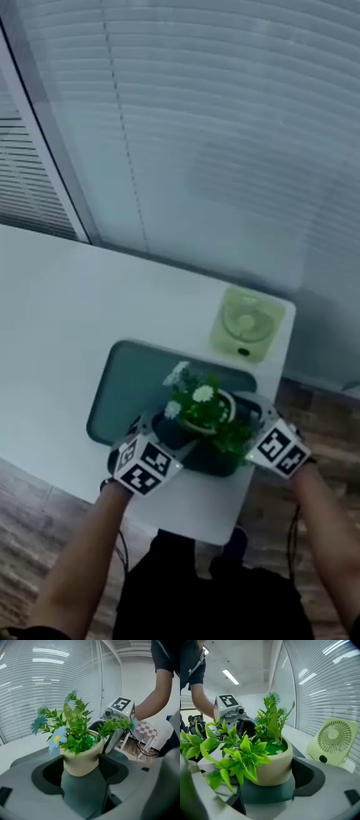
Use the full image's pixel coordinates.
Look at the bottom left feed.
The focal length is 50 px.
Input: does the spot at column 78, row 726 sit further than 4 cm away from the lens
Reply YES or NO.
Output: YES
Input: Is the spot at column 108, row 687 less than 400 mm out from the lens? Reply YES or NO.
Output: NO
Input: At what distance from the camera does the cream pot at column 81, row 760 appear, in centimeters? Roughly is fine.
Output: 8 cm
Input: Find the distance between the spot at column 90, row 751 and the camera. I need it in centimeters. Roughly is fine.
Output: 8 cm
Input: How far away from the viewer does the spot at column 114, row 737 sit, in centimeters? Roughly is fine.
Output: 11 cm
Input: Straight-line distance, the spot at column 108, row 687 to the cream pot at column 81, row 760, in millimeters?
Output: 786 mm
